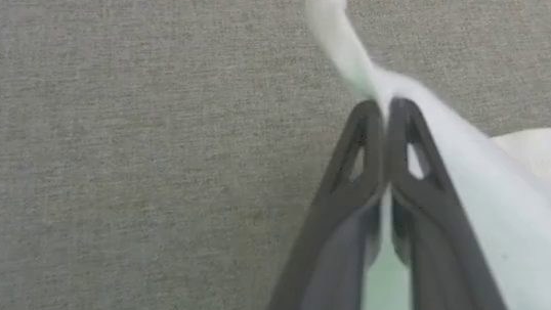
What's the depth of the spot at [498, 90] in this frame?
0.189 m.
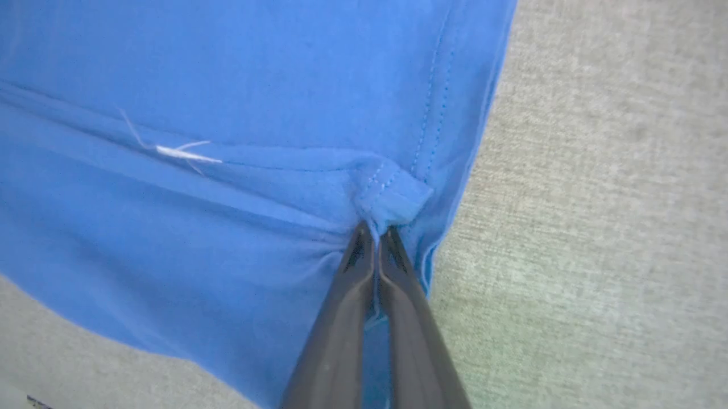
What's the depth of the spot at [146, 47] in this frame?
0.102 m.
